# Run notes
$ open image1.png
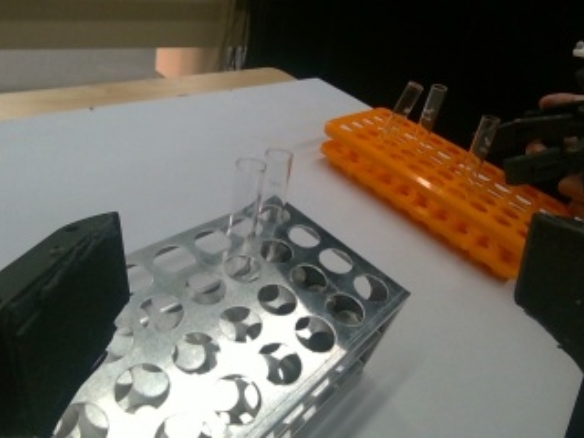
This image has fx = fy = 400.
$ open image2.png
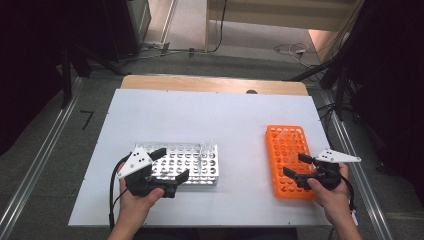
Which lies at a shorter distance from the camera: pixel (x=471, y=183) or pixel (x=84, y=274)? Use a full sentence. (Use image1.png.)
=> Between pixel (x=471, y=183) and pixel (x=84, y=274), the lens is nearest to pixel (x=84, y=274).
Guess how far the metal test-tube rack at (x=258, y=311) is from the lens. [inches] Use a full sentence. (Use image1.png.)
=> The metal test-tube rack at (x=258, y=311) appears at a camera distance of 7.0 inches.
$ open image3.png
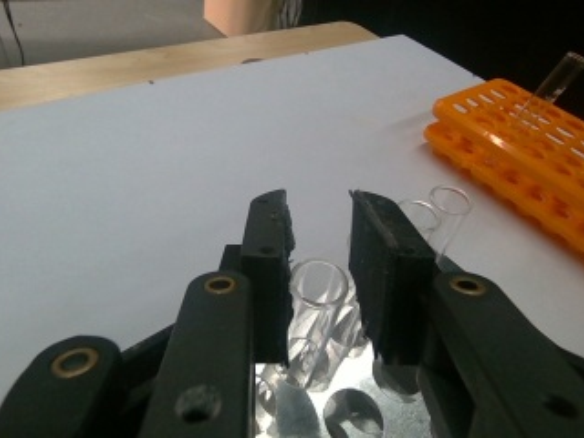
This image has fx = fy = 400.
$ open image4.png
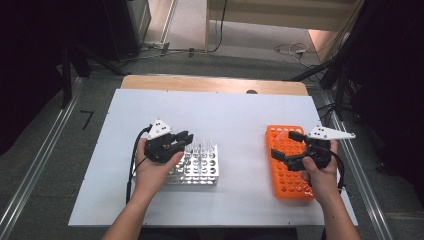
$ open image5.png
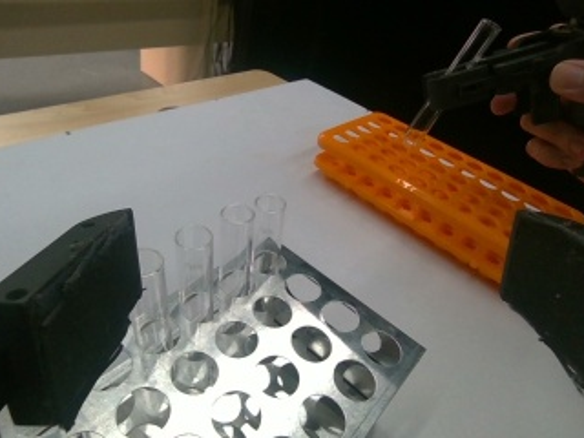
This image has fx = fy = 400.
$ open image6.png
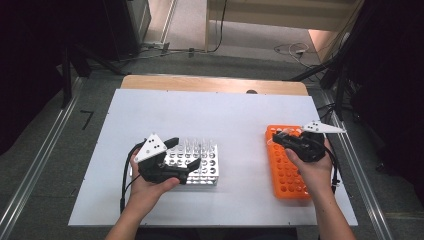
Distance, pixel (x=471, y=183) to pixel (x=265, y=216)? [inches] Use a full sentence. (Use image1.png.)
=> The distance of pixel (x=471, y=183) from pixel (x=265, y=216) is about 10.1 inches.
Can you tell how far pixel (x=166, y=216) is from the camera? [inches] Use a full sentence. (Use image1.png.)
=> Measured from the camera, pixel (x=166, y=216) is 12.7 inches away.
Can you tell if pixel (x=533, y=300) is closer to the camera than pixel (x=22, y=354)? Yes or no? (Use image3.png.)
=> no
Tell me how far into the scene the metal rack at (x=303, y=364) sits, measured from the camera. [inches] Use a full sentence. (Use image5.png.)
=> As far as I can tell, the metal rack at (x=303, y=364) is 6.6 inches from the camera.
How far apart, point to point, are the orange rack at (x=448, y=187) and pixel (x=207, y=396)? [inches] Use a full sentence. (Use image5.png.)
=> The distance of the orange rack at (x=448, y=187) from pixel (x=207, y=396) is about 12.0 inches.
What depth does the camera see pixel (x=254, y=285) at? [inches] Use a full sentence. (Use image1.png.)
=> The range from the camera to pixel (x=254, y=285) is 7.4 inches.
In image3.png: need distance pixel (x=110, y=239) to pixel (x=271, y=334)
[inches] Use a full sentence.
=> The real-world distance between pixel (x=110, y=239) and pixel (x=271, y=334) is approximately 7.3 inches.
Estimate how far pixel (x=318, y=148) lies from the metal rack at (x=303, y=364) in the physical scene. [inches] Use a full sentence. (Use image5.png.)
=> As the crow flies, the metal rack at (x=303, y=364) to pixel (x=318, y=148) is 13.6 inches.
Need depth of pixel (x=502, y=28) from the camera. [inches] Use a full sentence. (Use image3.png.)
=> Pixel (x=502, y=28) appears at a camera distance of 40.1 inches.
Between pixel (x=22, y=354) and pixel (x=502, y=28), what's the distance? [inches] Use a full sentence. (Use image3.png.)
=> The vector from pixel (x=22, y=354) to pixel (x=502, y=28) has a length of 47.3 inches.
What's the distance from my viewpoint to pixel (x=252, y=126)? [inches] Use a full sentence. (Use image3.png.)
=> The picture puts pixel (x=252, y=126) at a depth of 13.7 inches.
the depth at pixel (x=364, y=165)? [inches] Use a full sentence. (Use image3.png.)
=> The distance from the camera to pixel (x=364, y=165) is 13.4 inches.
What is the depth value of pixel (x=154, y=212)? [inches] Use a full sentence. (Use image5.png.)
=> Pixel (x=154, y=212) is at a depth of 13.1 inches.
